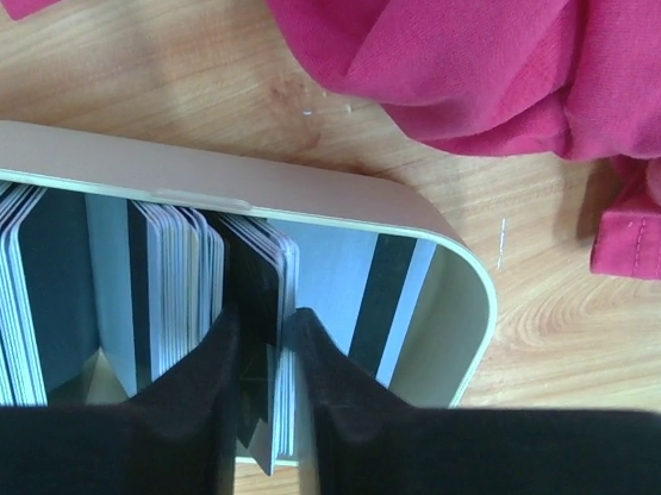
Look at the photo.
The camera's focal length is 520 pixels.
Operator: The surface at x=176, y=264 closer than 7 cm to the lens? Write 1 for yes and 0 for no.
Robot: 0
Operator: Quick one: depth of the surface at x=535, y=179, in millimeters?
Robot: About 190 mm
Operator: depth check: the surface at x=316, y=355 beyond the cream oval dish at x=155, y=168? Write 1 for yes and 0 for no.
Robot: 0
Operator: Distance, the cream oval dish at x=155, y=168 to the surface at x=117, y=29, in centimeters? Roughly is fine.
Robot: About 4 cm
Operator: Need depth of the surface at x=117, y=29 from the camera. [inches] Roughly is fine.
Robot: About 6 in
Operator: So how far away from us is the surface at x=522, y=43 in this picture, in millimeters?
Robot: About 99 mm
